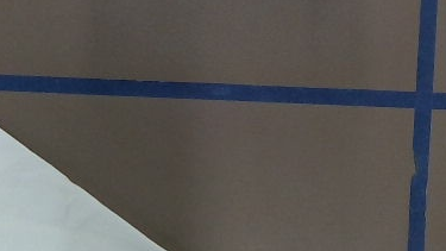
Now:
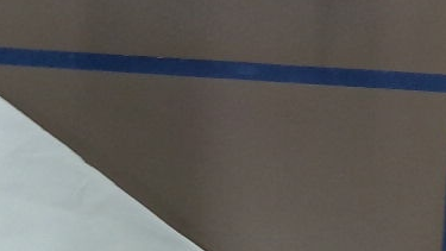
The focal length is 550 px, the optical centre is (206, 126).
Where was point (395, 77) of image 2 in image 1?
[359, 95]
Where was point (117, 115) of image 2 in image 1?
[99, 136]
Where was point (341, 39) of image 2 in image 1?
[308, 61]
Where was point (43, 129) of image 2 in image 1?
[30, 150]
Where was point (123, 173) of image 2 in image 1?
[106, 190]
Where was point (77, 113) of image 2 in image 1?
[62, 134]
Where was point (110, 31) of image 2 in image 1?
[91, 57]
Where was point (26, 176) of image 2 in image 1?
[15, 195]
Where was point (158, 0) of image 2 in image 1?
[137, 28]
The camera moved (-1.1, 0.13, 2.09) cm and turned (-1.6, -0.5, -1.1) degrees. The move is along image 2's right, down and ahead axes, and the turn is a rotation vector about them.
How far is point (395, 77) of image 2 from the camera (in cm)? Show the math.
Match in image 1: (359, 95)
Lens distortion: small
Corrected for the turn = (359, 95) rotated by (1.6, 0.5, 1.1) degrees = (365, 82)
Disparity in x = 365 - 395 = -30 px
Pixels from centre = 365 - 206 = 159 px
Depth = (focal length * move right - pixels from centre * move ahead) / disparity = (550 * (-1.1) - 159 * 2.09) / (-30) = (-605 - 332.31) / (-30) = -937.31 / (-30) = 31.2 cm
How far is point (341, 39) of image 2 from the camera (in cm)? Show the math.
Match in image 1: (308, 61)
Lens distortion: small
Corrected for the turn = (308, 61) rotated by (1.6, 0.5, 1.1) degrees = (315, 47)
Disparity in x = 315 - 341 = -26 px
Pixels from centre = 315 - 206 = 109 px
Depth = (focal length * move right - pixels from centre * move ahead) / disparity = (550 * (-1.1) - 109 * 2.09) / (-26) = (-605 - 227.81) / (-26) = -832.81 / (-26) = 32.0 cm
